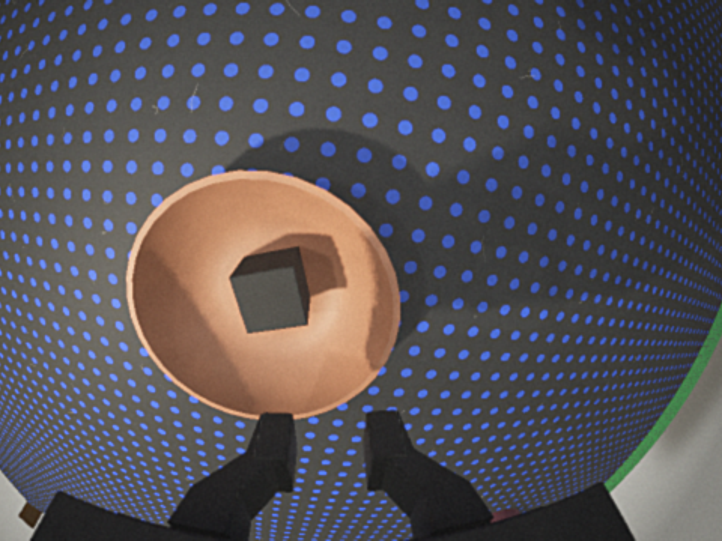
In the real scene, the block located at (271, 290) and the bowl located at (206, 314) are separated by 56 mm, point to point.
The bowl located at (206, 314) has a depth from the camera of 155 mm.
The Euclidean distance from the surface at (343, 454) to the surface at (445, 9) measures 289 mm.
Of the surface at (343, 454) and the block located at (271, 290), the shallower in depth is the block located at (271, 290).
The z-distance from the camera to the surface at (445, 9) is 116 mm.
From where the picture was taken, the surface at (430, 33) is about 121 mm away.
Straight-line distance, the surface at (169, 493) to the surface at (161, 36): 394 mm.
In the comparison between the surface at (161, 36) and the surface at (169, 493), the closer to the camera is the surface at (161, 36).
